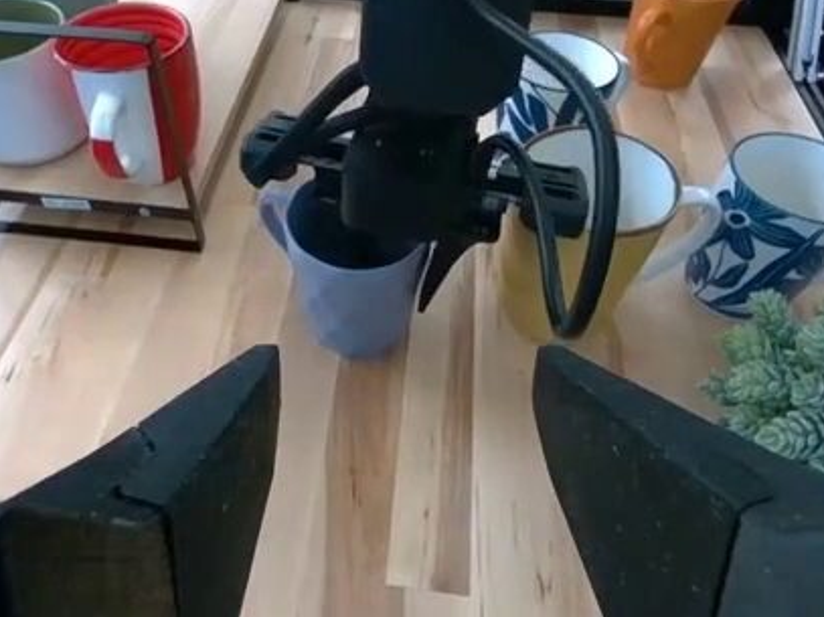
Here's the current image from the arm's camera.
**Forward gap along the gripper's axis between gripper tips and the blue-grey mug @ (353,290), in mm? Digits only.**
249

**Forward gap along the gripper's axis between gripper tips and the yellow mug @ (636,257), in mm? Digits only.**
254

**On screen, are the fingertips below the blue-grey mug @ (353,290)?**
yes

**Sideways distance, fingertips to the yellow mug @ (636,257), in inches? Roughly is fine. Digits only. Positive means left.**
-6

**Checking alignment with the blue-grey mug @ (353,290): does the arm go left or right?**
left

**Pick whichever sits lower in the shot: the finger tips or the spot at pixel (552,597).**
the spot at pixel (552,597)

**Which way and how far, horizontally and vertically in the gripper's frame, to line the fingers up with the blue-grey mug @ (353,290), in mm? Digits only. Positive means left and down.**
13, 87

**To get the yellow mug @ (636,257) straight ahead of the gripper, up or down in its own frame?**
down

